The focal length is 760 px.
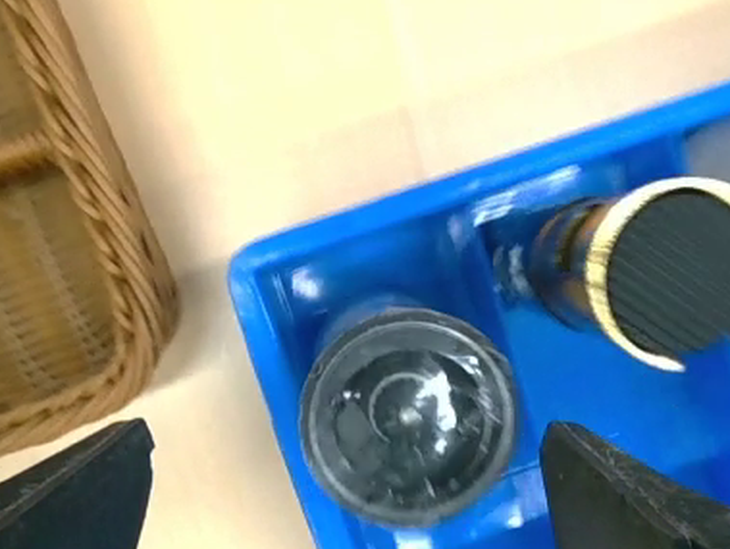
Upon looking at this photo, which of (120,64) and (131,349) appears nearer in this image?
(131,349)

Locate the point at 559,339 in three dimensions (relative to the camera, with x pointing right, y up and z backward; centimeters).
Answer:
(8.9, -3.0, -34.4)

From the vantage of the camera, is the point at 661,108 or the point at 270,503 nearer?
the point at 661,108

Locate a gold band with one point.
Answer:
(675, 270)

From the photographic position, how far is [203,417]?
13.40 inches

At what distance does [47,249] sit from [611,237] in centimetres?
25.3

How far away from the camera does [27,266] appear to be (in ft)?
1.085

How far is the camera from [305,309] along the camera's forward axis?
336 mm

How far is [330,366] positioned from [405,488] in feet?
0.132

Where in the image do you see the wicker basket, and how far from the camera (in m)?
[128, 266], 0.276 m

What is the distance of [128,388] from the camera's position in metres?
0.277

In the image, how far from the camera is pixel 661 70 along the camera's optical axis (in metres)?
0.349

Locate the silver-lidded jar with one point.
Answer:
[405,415]

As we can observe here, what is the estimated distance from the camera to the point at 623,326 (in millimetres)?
169

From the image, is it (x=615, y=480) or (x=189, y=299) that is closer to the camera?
(x=615, y=480)

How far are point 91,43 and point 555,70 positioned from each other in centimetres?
20.4

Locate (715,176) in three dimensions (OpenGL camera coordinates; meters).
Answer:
(0.136, 0.038, -0.295)

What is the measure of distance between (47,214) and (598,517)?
286 millimetres

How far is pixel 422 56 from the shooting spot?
345 millimetres

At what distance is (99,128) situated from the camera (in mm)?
304
